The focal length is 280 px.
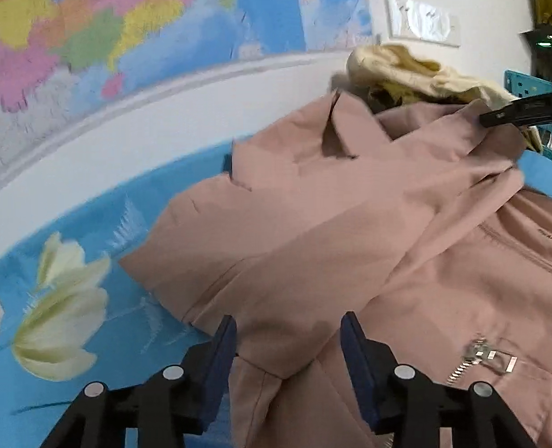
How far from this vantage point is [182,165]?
0.352 metres

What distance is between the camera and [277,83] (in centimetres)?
36.8

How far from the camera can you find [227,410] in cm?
12.8

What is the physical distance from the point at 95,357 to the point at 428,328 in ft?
0.802

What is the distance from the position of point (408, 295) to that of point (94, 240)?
0.374 meters

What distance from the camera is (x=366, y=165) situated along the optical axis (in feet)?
0.864

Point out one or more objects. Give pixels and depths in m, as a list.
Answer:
- pink jacket (397,247): 0.170 m
- blue floral sheet (75,239): 0.308 m

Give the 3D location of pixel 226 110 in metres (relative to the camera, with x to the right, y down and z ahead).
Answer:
(-0.068, -0.159, 0.356)

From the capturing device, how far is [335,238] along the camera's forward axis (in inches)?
6.57

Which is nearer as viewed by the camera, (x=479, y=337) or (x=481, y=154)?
(x=479, y=337)

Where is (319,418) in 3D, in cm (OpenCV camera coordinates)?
(2.0, 9.2, 10.6)

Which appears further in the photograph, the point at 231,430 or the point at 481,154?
the point at 481,154

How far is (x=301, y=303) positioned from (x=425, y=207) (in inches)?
5.63

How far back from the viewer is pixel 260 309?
5.82 inches

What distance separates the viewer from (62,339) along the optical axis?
0.183 m

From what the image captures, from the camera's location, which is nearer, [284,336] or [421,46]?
[284,336]

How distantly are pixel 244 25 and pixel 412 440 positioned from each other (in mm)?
421

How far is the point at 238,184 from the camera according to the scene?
0.278 meters
